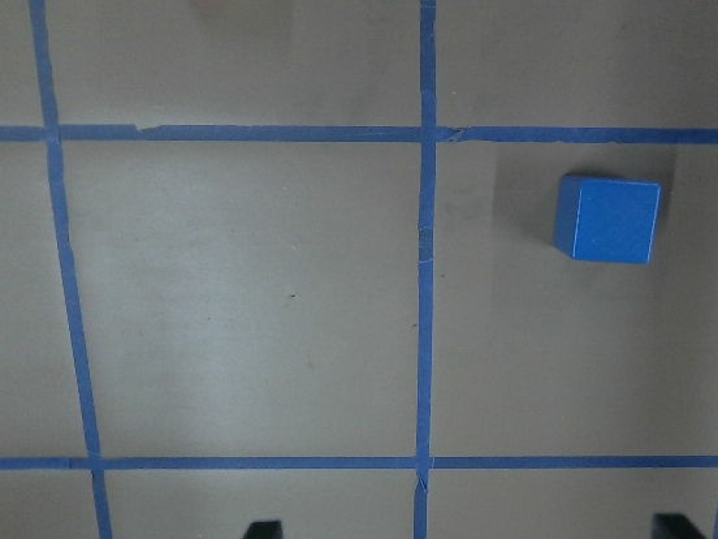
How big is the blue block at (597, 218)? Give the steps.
Actual size ≈ 6.2 cm
Edge pixels: (557, 215), (654, 224)
Apparent size = √((654 - 557)² + (224 - 215)²) = 97 px
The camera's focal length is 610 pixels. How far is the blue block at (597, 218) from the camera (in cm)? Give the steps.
Distance from the camera = focal length · actual size / apparent size = 610 · 6.2 / 97 = 39.0 cm
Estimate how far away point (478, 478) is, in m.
0.466
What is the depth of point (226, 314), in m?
0.429
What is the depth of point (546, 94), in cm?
39.6
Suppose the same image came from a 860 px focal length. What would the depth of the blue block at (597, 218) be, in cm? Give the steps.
Distance from the camera = focal length · actual size / apparent size = 860 · 6.2 / 97 = 55.0 cm
